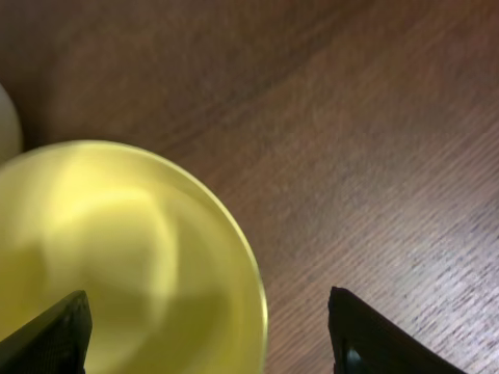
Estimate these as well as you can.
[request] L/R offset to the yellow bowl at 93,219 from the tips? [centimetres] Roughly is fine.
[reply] Best guess: 5 cm left.
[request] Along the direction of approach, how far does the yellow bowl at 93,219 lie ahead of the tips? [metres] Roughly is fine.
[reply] Roughly 0.07 m ahead of the tips.
